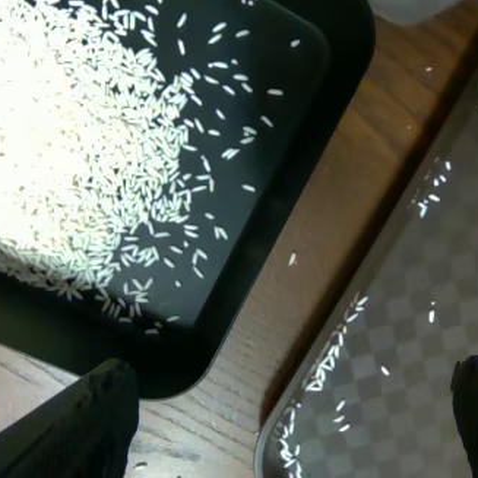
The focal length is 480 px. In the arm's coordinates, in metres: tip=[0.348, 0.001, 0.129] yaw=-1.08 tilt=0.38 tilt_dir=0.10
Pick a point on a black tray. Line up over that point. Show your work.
Black tray: at (312, 9)
Where the gripper would land: (251, 268)
Offset right in the image ≈ 0.028 m
Offset up in the image ≈ 0.112 m
Image right, in the arm's axes = (cos(yaw), sin(yaw)) = (cos(-1.08), sin(-1.08)) = (0.471, -0.882)
Image up, in the arm's axes = (-sin(yaw), cos(yaw)) = (0.882, 0.471)
Move = offset right × image right + offset up × image up = 0.028 × (0.471, -0.882) + 0.112 × (0.882, 0.471) = (0.112, 0.028) m
New position = tip + move = (0.348, 0.001) + (0.112, 0.028) = (0.460, 0.029) m
Length of the move = √(0.112² + 0.028²) = 0.115 m
Already lined up (within 0.02 m)? 0.115 ≥ 0.02, so no
